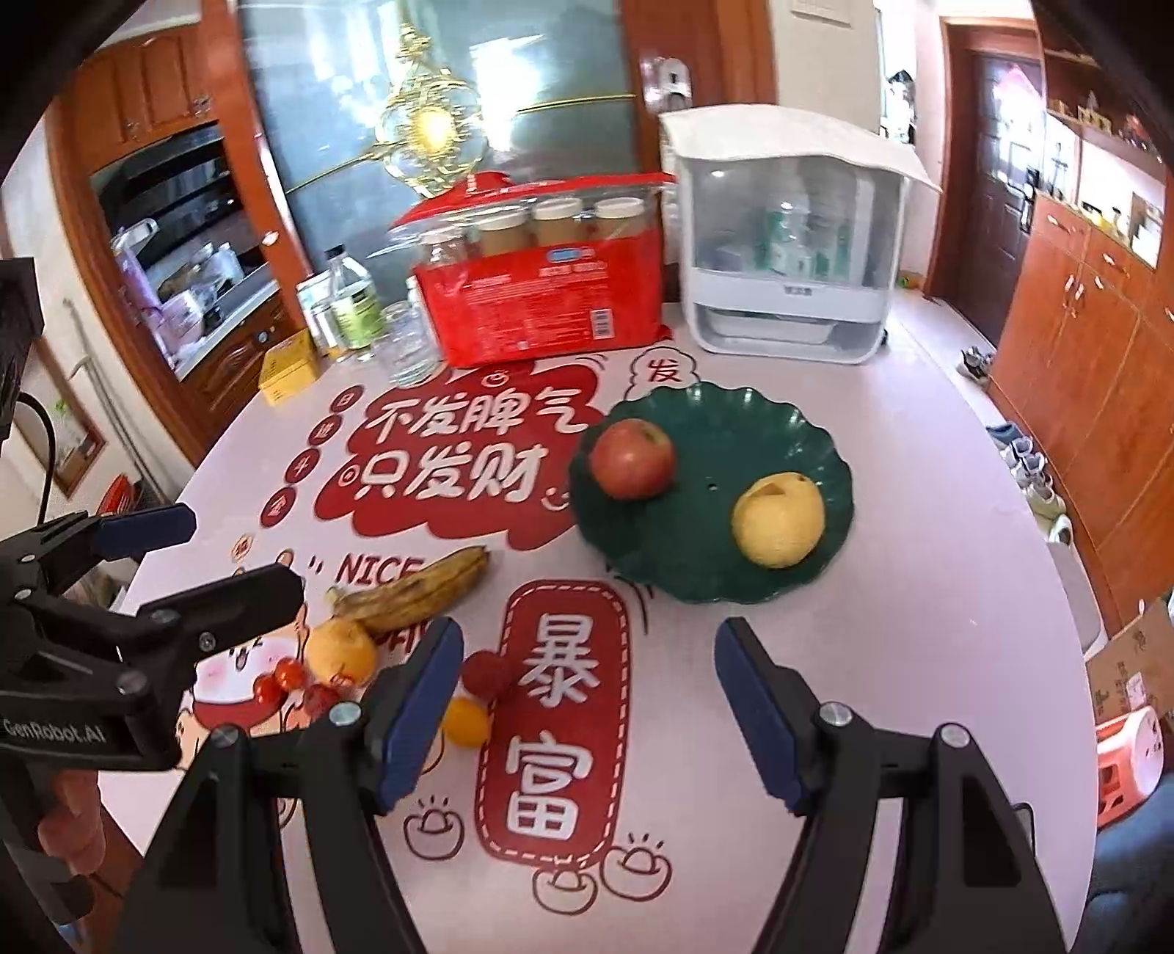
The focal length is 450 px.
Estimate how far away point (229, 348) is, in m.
1.150
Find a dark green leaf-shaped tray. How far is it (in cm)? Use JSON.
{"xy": [670, 541], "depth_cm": 33.9}
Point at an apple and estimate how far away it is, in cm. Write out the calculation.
Pixel: (633, 459)
Opposite edges: (592, 473), (673, 446)
Size in pixels = √((673 - 592)² + (473 - 446)²) = 85 px
Actual size ≈ 6.7 cm
Distance = focal length × actual size / size in pixels = 450 × 6.7 / 85 = 35.5 cm
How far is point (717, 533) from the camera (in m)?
0.338
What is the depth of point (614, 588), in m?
0.330
